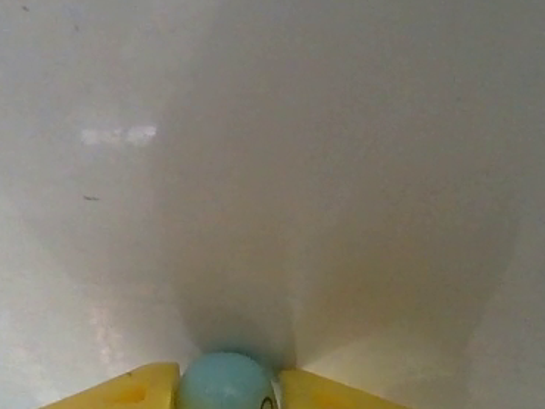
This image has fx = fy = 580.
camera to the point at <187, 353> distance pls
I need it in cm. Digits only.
9.4
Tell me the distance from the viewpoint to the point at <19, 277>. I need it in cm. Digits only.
9.1
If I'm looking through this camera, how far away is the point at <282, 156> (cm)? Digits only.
6.6
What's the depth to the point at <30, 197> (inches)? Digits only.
3.1
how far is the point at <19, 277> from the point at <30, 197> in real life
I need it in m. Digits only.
0.019
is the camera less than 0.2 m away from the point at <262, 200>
yes
